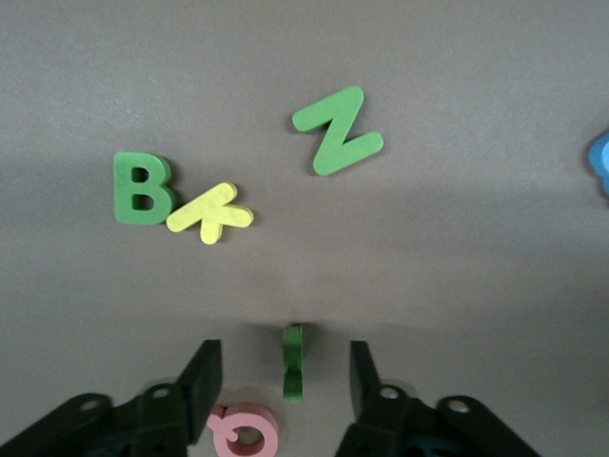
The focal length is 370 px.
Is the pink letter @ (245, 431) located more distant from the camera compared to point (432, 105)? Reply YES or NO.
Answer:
YES.
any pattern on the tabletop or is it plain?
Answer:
plain grey, no pattern
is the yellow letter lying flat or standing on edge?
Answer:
It's lying flat on the surface.
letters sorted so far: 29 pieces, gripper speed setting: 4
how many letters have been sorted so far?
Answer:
29 pieces
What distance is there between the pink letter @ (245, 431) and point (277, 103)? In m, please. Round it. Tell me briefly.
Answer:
roughly 0.16 m
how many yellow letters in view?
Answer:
There is one yellow letter.
